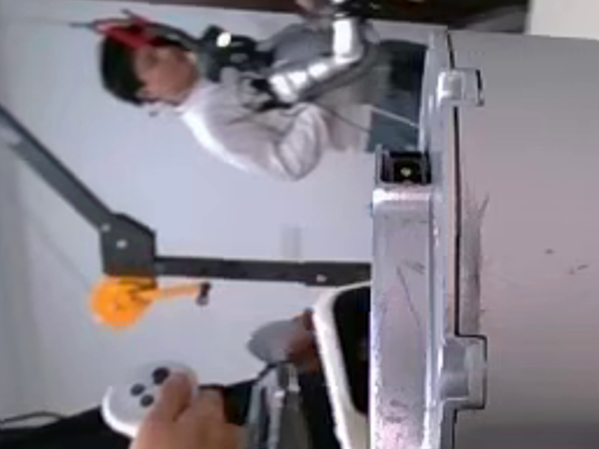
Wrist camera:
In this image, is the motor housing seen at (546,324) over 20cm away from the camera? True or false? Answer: false
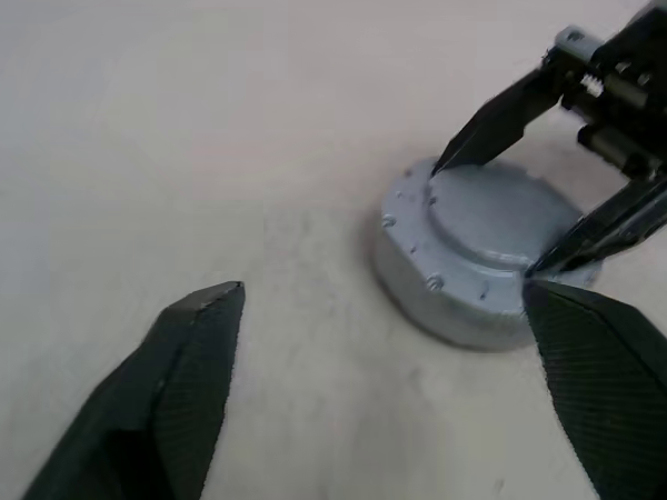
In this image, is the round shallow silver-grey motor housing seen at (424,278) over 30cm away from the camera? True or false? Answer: false
